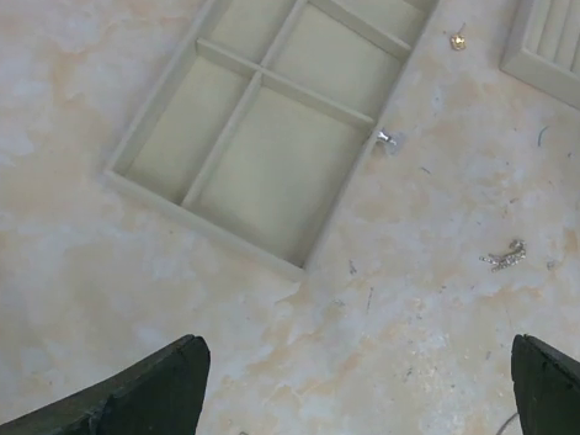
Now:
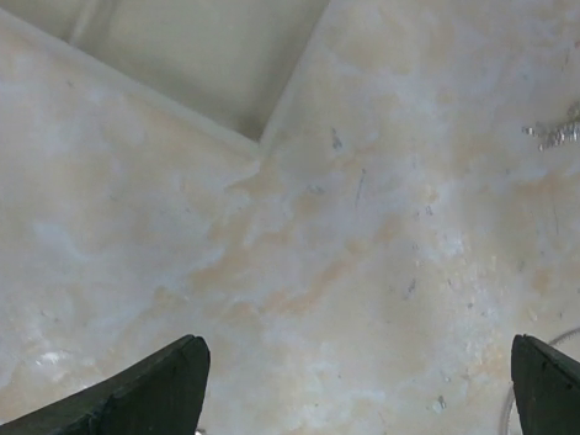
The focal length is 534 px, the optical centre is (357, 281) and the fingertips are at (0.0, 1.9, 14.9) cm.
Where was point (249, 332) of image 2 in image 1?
[290, 408]
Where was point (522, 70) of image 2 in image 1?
[477, 219]
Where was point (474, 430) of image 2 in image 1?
out of view
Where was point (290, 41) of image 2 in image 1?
[321, 203]
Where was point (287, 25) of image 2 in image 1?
[318, 195]
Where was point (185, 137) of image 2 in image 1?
[249, 267]
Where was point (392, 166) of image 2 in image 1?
[391, 285]
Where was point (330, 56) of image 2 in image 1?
[347, 212]
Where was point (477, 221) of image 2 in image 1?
[453, 322]
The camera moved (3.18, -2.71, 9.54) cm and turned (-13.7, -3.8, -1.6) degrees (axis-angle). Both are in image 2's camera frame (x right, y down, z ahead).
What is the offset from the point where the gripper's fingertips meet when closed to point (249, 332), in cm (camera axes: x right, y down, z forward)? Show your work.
Match in image 1: (290, 408)
Lens distortion: small
With the camera's turn undone = (290, 408) rotated by (13.7, 3.8, 1.6) degrees = (326, 276)
Shift in x = 326 - 249 = 77 px
Pixels from centre = 326 - 357 = -31 px
Depth = (focal length · move right - pixels from centre · move ahead) / shift = (534 · 3.18 - (-31) · 9.54) / 77 = (1698.12 - (-295.74)) / 77 = 1993.86 / 77 = 25.9 cm
Right of the camera = (x - centre x) · depth / focal length = (249 - 357) · 25.9 / 534 = -5.2 cm
Down from the camera = (y - centre y) · depth / focal length = (332 - 281) · 25.9 / 534 = 2.5 cm
Offset = (right, down, depth) - fingertips = (-5.2, 2.5, 25.9) - (0.0, 1.9, 14.9) = (-5.2, 0.6, 11.0) cm
Would the fingertips close on that exact spot? no
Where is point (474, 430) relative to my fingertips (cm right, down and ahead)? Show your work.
Match in image 1: out of view, so can't triangulate
Depth by eye ≈ 28.7 cm
Right of the camera = (x - centre x) · depth / focal length = (474 - 357) · 28.7 / 534 = 6.3 cm
Down from the camera = (y - centre y) · depth / focal length = (430 - 281) · 28.7 / 534 = 8.0 cm
Offset = (right, down, depth) - fingertips = (6.3, 8.0, 28.7) - (0.0, 1.9, 14.9) = (6.3, 6.1, 13.8) cm
Would the fingertips close on that exact spot? no
